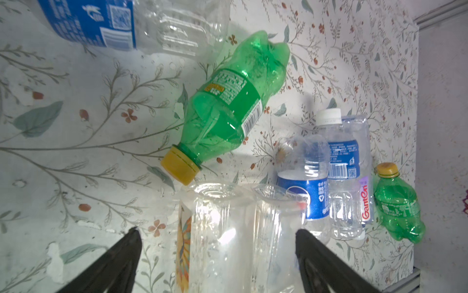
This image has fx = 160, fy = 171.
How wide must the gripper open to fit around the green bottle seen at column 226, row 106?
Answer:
5.3 centimetres
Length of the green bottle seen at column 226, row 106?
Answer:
15.2 centimetres
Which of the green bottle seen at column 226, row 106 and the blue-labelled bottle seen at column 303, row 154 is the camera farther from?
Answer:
the blue-labelled bottle
